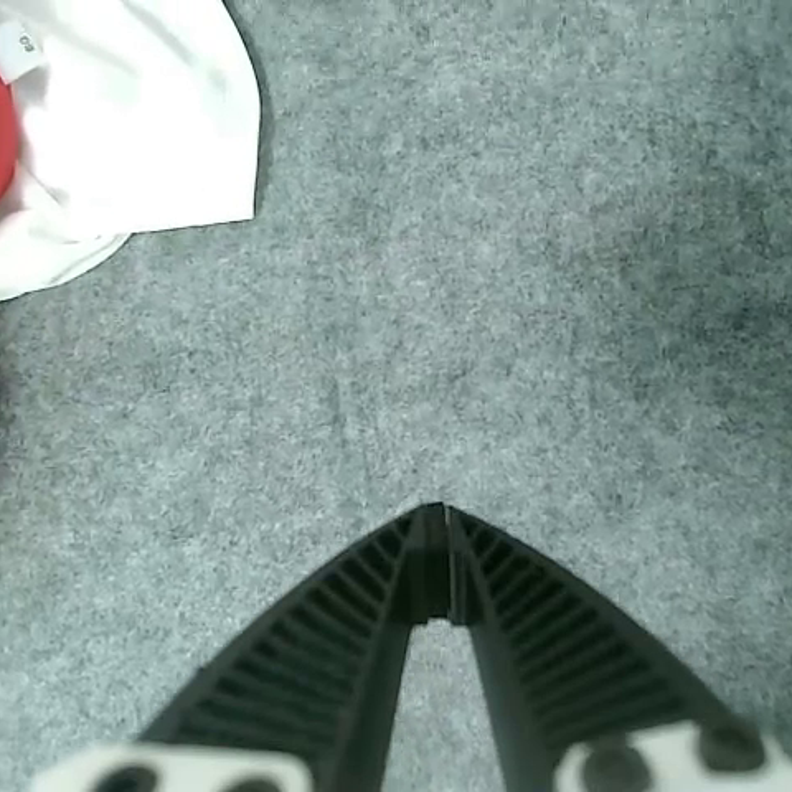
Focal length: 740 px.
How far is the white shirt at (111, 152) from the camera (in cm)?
24.1
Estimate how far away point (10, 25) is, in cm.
23.1
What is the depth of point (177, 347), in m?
0.263
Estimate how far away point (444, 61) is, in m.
0.251
